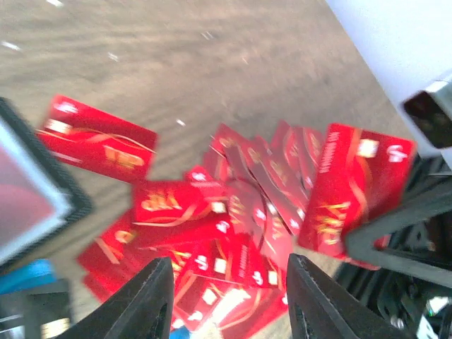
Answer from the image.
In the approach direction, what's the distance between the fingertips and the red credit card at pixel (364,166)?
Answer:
Roughly 3.4 inches.
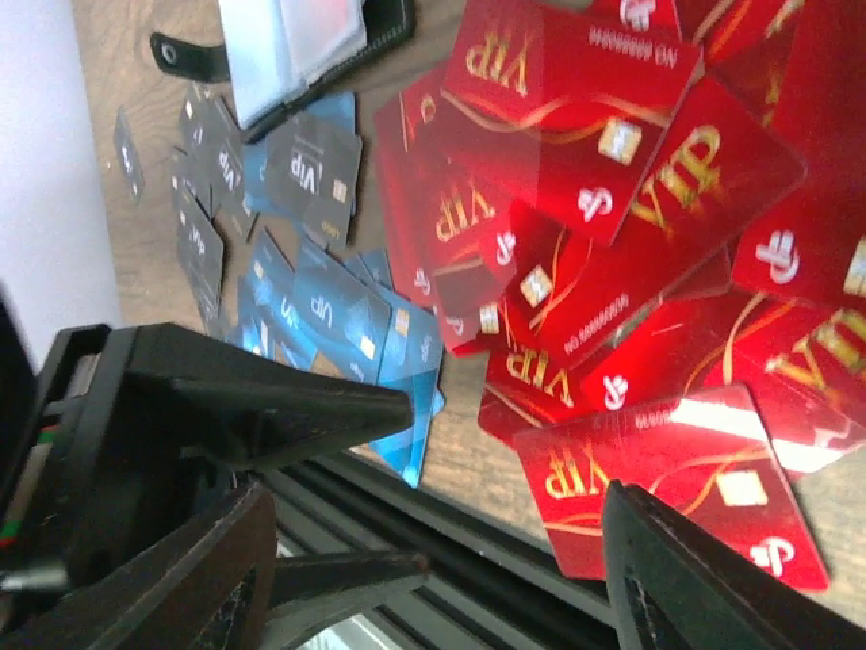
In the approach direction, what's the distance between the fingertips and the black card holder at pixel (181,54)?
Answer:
Roughly 10.1 inches.
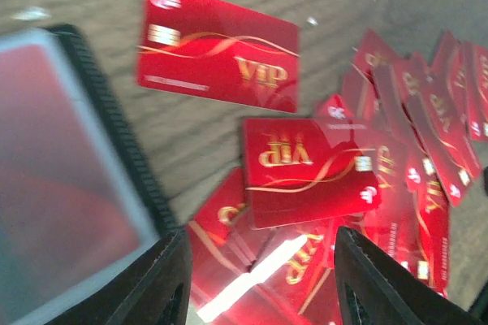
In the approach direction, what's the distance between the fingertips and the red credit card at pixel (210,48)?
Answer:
Roughly 3.6 inches.
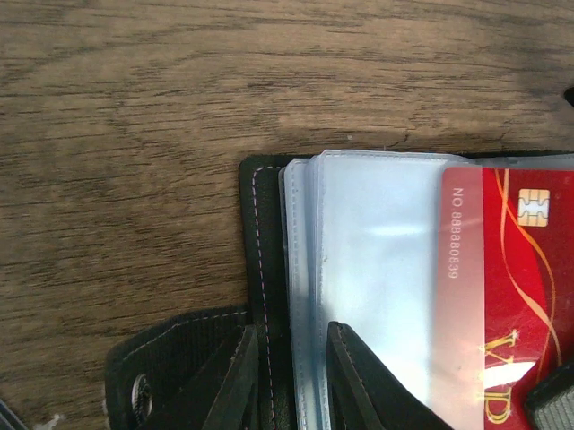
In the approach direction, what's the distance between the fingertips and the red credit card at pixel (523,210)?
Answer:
Roughly 0.9 inches.
